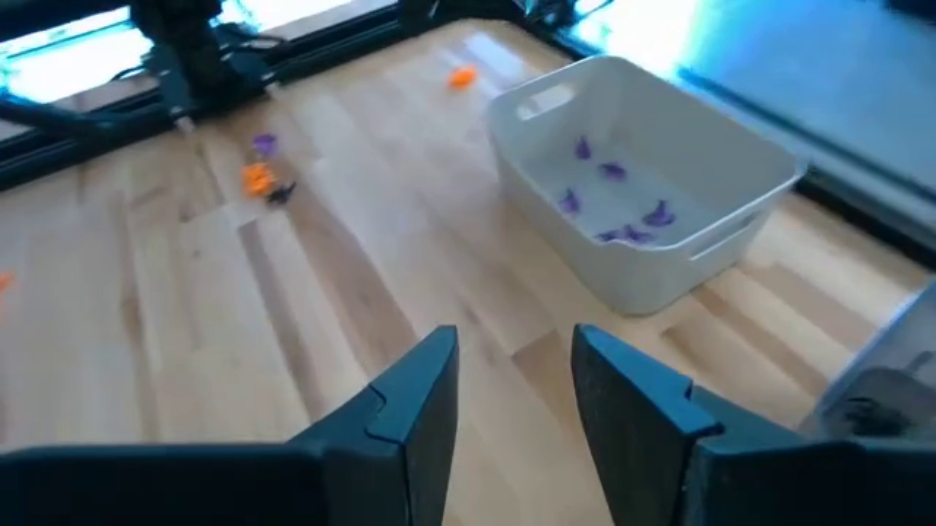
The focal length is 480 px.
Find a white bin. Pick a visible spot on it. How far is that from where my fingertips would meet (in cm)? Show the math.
Where the fingertips would meet: at (522, 343), depth ≈ 10.9 cm
White bin: at (612, 145), depth ≈ 43.7 cm
Forward = object depth − fingertip depth = 43.7 − 10.9 = 32.8 cm
Right of the fingertips ≈ 11.4 cm
Down from the fingertips ≈ -12.7 cm
Distance = √(forward² + right² + down²) = √(32.8² + 11.4² + (-12.7)²) = 37.0 cm
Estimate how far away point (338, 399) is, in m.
0.313
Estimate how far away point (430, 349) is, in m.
0.090
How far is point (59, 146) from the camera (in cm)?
51.6
